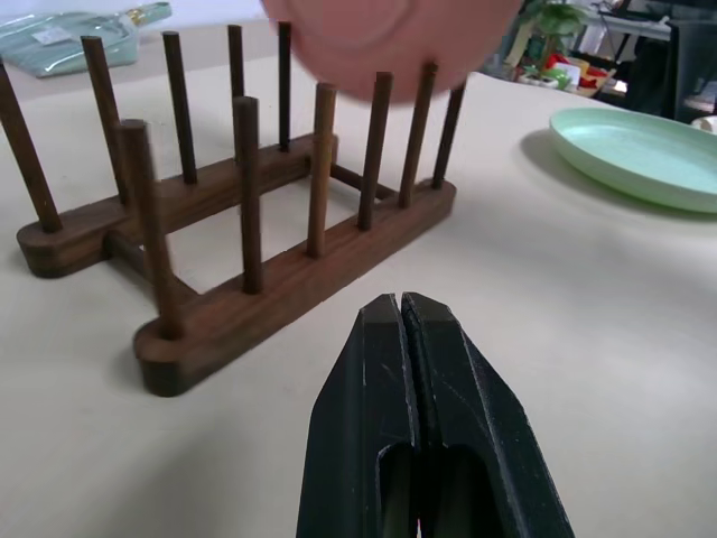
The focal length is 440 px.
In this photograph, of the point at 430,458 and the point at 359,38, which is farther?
the point at 359,38

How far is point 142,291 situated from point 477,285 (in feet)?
0.54

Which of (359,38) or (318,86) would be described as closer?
(318,86)

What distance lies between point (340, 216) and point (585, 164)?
0.22 m

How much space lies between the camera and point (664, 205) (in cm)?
34.8

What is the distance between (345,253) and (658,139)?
411mm

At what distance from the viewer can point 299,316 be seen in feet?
0.66

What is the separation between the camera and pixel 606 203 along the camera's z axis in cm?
33.9

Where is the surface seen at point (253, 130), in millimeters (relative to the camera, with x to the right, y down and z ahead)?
(-35, -46, 145)

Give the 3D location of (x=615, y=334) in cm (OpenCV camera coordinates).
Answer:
(12.6, 3.1, 21.6)

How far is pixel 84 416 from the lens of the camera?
0.488 ft

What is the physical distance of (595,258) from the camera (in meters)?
0.27

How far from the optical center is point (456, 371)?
0.07m

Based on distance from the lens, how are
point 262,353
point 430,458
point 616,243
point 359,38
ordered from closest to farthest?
point 430,458 < point 262,353 < point 359,38 < point 616,243

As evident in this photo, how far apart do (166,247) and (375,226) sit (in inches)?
4.76

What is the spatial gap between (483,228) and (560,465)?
6.39 inches

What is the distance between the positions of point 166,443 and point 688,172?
467 millimetres

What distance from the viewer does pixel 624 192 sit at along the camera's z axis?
352mm

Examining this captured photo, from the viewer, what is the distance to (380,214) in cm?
24.8

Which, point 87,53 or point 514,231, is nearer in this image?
point 87,53

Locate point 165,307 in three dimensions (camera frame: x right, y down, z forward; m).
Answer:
(-0.066, 0.012, 0.149)

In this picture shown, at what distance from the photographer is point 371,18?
22.7cm

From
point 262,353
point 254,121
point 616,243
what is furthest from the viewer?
point 616,243
